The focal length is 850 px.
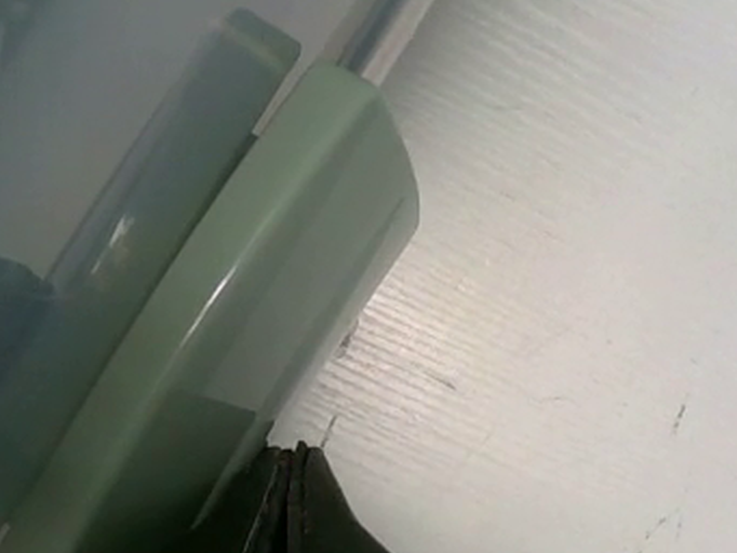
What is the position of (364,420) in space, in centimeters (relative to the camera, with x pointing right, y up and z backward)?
(-0.1, -4.3, -25.1)

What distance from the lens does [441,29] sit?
0.273 m

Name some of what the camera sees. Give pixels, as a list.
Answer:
- pale green latch (217, 307)

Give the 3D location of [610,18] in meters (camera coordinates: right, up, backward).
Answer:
(0.075, 0.080, -0.279)

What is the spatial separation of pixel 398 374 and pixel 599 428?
64 millimetres

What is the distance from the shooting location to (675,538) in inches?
10.11

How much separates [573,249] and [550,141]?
0.113 feet

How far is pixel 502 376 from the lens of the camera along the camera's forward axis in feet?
0.847

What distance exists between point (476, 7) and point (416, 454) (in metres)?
0.139

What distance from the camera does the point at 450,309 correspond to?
26.0 cm

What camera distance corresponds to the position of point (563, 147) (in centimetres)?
27.1

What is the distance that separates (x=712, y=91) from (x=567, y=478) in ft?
0.428

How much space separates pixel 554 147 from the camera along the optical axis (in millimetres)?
271

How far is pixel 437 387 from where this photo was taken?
25.5 cm

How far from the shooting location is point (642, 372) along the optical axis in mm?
264
